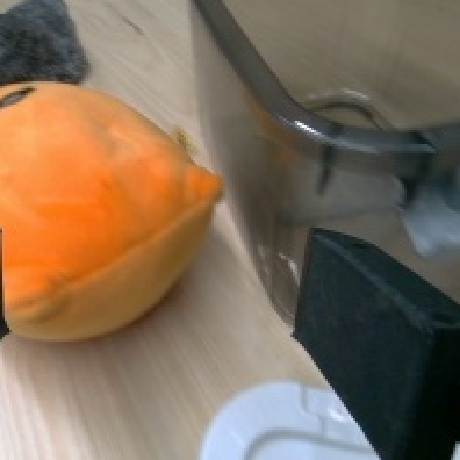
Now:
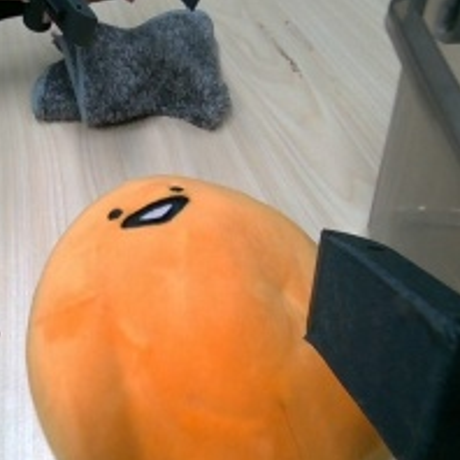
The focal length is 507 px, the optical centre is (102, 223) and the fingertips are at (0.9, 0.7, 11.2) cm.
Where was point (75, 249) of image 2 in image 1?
out of view
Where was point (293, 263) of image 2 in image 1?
[117, 116]
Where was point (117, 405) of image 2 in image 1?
out of view
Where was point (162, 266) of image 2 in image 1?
[15, 126]
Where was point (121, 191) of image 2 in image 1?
out of view
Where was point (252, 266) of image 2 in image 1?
[81, 114]
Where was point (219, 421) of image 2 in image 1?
[65, 203]
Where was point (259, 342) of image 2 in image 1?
[88, 152]
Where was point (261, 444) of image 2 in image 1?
[95, 213]
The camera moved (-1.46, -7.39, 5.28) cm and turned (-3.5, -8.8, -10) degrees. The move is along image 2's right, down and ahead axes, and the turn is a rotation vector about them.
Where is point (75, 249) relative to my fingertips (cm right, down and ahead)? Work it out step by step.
Match in image 1: out of view, so can't triangulate
Depth by eye ≈ 19.4 cm
Right of the camera = (x - centre x) × depth / focal length = (75 - 102) × 19.4 / 507 = -1.0 cm
Down from the camera = (y - centre y) × depth / focal length = (249 - 223) × 19.4 / 507 = 1.0 cm
From the fingertips = (right, down, depth) - fingertips = (-1.0, 1.0, 19.4) - (0.9, 0.7, 11.2) = (-1.9, 0.3, 8.2) cm
Would the fingertips close on that exact spot? no
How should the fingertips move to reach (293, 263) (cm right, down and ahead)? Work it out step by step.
Match in image 1: (117, 116)
Lens distortion: small
Corrected for the turn = (117, 116) rotated by (3.5, 8.8, 10) degrees = (218, 92)
Disparity in y = 92 - 263 = -171 px
Pixels from centre = 92 - 223 = -131 px
Depth = (focal length × move down - pixels from centre × move ahead) / disparity = (507 × (-7.39) - (-131) × 5.28) / (-171) = (-3746.73 - (-691.68)) / (-171) = -3055.05 / (-171) = 17.9 cm
Right of the camera = (x - centre x) × depth / focal length = (293 - 102) × 17.9 / 507 = 6.7 cm
Down from the camera = (y - centre y) × depth / focal length = (263 - 223) × 17.9 / 507 = 1.4 cm
From the fingertips = (right, down, depth) - fingertips = (6.7, 1.4, 17.9) - (0.9, 0.7, 11.2) = (5.8, 0.7, 6.7) cm
Would the fingertips close on that exact spot? no
